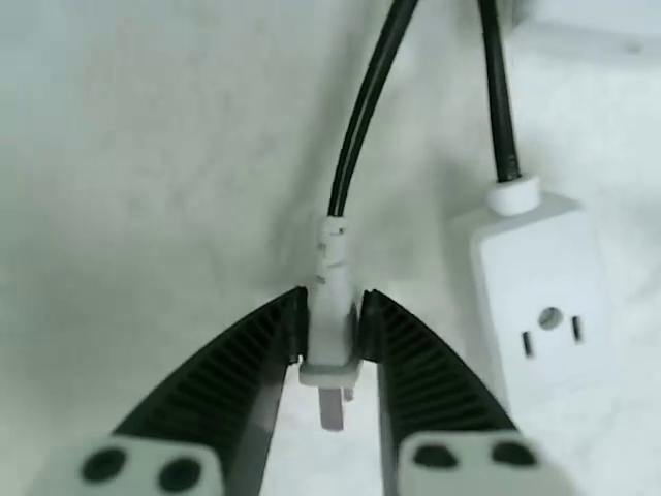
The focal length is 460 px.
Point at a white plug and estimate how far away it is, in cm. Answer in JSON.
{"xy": [527, 264], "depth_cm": 10.6}
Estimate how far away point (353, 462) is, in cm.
14.2
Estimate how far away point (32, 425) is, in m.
0.136
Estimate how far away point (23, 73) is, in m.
0.112
